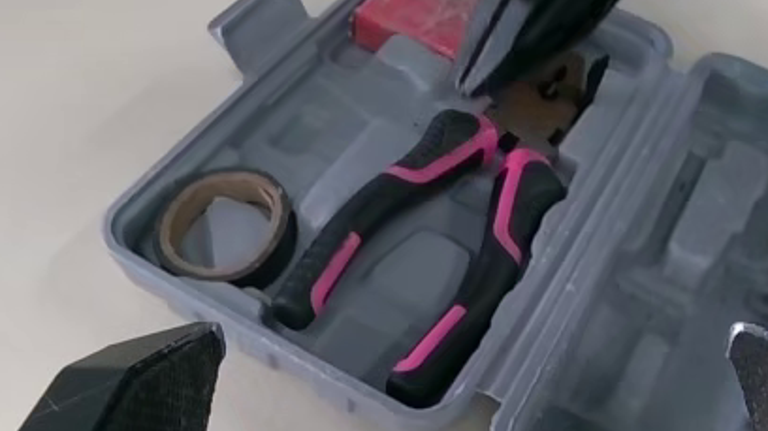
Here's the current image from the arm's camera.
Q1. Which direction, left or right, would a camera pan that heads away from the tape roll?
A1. Right

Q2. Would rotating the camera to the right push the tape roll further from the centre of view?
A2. Yes

